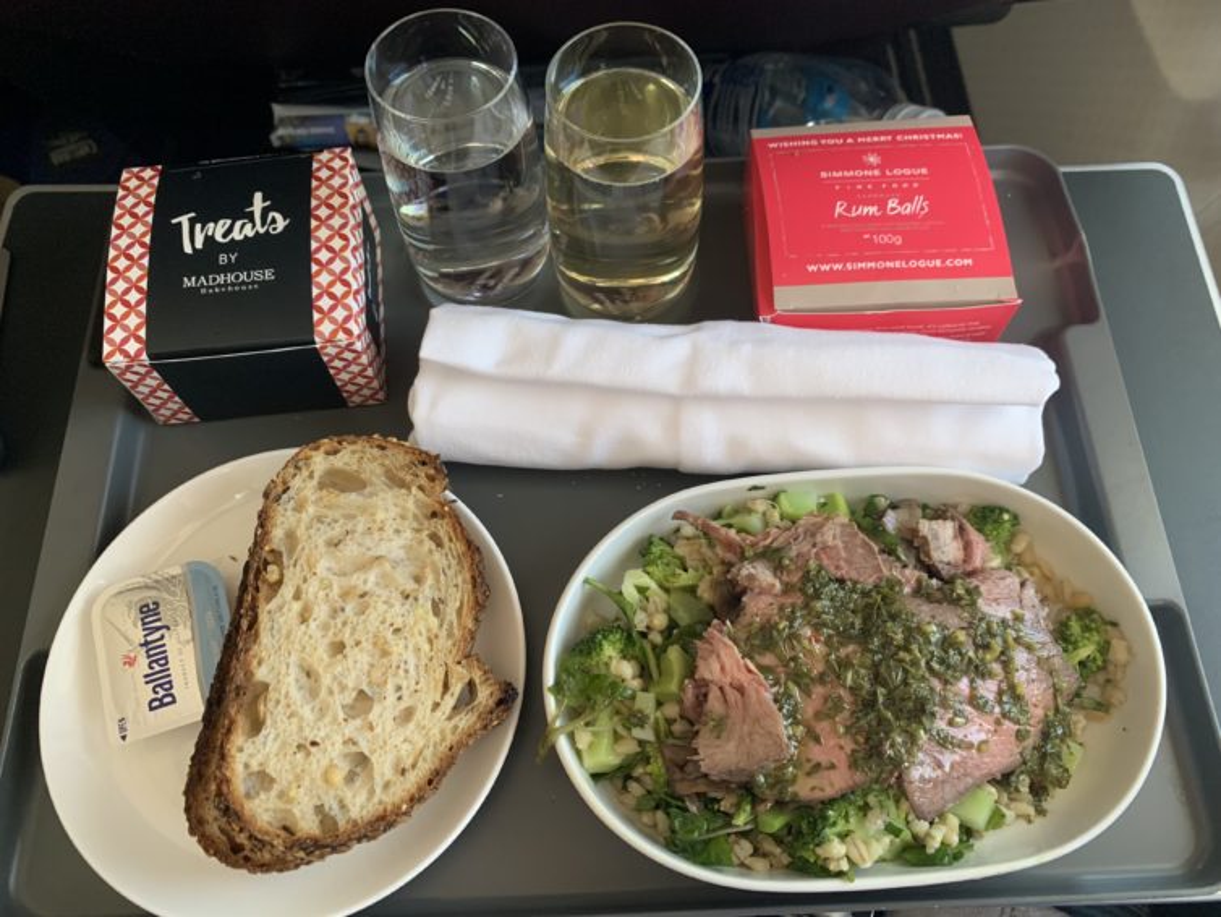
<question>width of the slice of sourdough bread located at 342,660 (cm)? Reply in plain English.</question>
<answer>In reality, the slice of sourdough bread located at 342,660 is 8.7 centimeters wide.</answer>
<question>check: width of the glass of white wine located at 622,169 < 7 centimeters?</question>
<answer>yep</answer>
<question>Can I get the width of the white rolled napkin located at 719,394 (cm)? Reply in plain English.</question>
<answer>The width of the white rolled napkin located at 719,394 is 4.9 centimeters.</answer>
